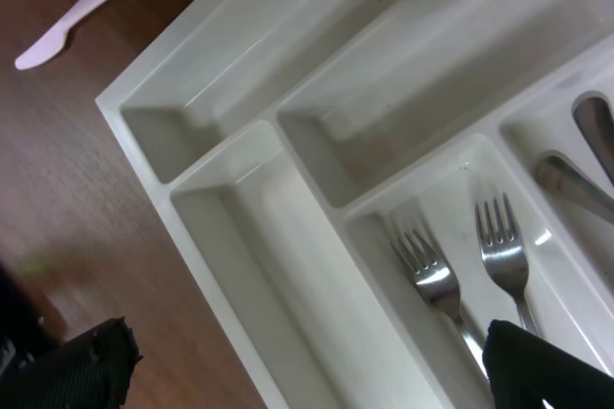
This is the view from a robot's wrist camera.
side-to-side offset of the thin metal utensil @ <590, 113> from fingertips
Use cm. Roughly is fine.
17 cm right
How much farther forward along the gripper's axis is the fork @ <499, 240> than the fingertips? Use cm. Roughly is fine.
Approx. 14 cm
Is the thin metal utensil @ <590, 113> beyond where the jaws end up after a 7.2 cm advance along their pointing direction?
Yes
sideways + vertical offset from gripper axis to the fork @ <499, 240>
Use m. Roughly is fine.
0.13 m right, 0.05 m down
